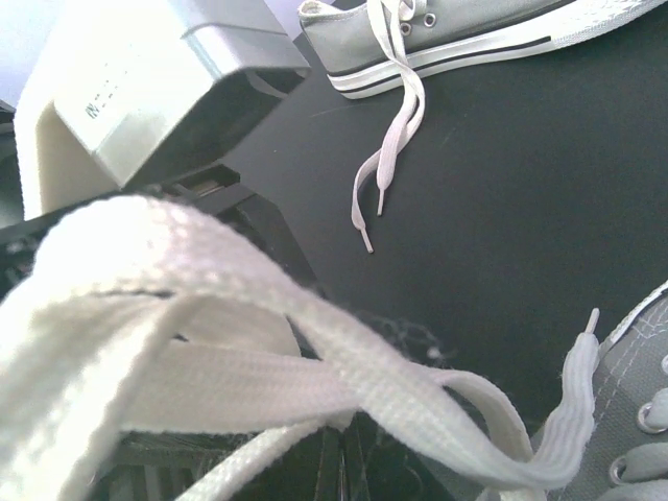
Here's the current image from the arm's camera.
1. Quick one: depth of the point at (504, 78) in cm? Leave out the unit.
26.0
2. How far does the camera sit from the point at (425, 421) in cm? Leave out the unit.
7.0
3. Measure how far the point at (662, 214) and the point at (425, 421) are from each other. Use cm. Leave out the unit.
16.4
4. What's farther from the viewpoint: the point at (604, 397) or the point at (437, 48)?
point at (437, 48)
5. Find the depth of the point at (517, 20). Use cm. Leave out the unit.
24.0
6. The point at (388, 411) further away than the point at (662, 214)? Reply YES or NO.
NO
